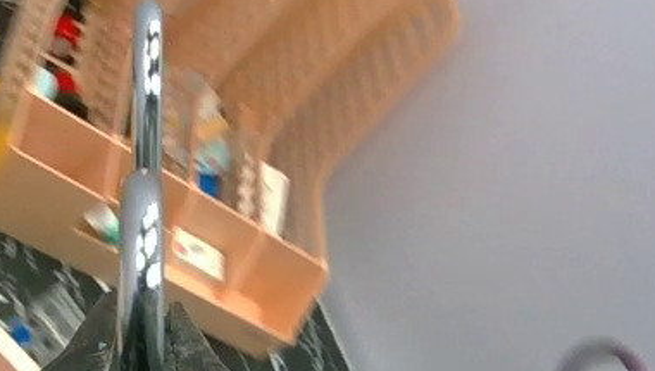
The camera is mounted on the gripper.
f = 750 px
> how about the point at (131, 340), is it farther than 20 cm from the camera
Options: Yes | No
No
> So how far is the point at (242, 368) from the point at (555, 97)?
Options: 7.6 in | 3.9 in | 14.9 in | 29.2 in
14.9 in
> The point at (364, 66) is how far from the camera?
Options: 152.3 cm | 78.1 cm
78.1 cm
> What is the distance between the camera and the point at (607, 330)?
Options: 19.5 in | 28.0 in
28.0 in
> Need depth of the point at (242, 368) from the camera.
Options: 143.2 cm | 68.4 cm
68.4 cm
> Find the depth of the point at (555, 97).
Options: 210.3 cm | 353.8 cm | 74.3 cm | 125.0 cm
74.3 cm
